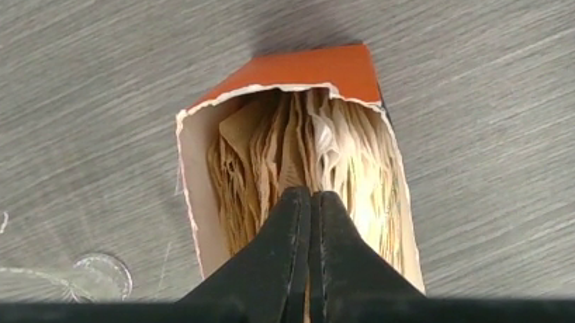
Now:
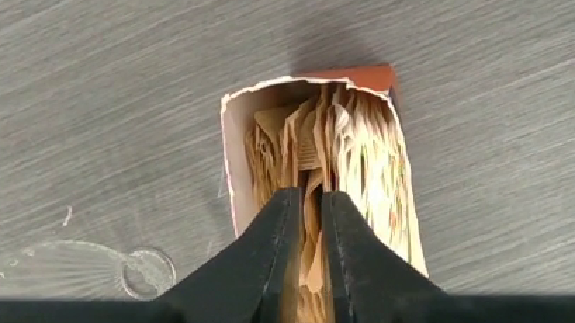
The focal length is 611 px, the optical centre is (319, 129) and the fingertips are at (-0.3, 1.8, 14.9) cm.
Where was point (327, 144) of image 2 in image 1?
[307, 162]
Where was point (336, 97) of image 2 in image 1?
[316, 106]
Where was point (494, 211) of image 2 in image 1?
[478, 198]
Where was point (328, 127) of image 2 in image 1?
[307, 143]
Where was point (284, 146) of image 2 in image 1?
[256, 164]
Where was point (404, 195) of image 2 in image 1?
[397, 213]
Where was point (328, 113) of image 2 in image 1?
[307, 126]
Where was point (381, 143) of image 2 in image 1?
[371, 157]
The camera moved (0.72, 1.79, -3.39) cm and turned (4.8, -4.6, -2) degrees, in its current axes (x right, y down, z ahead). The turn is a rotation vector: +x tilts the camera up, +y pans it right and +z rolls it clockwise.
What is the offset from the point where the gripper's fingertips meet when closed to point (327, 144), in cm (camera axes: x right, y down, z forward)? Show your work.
Same point in image 1: (307, 162)
Lens distortion: small
With the camera's turn undone = (307, 162) rotated by (-4.8, 4.6, 2) degrees = (354, 214)
Disparity in y = 214 - 144 = 70 px
Pixels from centre = 214 - 129 = 85 px
Depth = (focal length * move down - pixels from centre * move ahead) / disparity = (611 * 1.79 - 85 * (-3.39)) / 70 = (1093.69 - (-288.15)) / 70 = 1381.84 / 70 = 19.7 cm
Right of the camera = (x - centre x) * depth / focal length = (327 - 319) * 19.7 / 611 = 0.3 cm
Down from the camera = (y - centre y) * depth / focal length = (144 - 129) * 19.7 / 611 = 0.5 cm
From the fingertips = (right, down, depth) - fingertips = (0.3, 0.5, 19.7) - (-0.3, 1.8, 14.9) = (0.6, -1.3, 4.8) cm
Between the fingers? no
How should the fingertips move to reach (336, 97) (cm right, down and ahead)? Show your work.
Same point in image 1: (316, 106)
Lens distortion: small
With the camera's turn undone = (316, 106) rotated by (-4.8, 4.6, 2) degrees = (365, 158)
Disparity in y = 158 - 97 = 61 px
Pixels from centre = 158 - 129 = 29 px
Depth = (focal length * move down - pixels from centre * move ahead) / disparity = (611 * 1.79 - 29 * (-3.39)) / 61 = (1093.69 - (-98.31)) / 61 = 1192 / 61 = 19.5 cm
Right of the camera = (x - centre x) * depth / focal length = (336 - 319) * 19.5 / 611 = 0.5 cm
Down from the camera = (y - centre y) * depth / focal length = (97 - 129) * 19.5 / 611 = -1.0 cm
From the fingertips = (right, down, depth) - fingertips = (0.5, -1.0, 19.5) - (-0.3, 1.8, 14.9) = (0.8, -2.8, 4.6) cm
Between the fingers? no
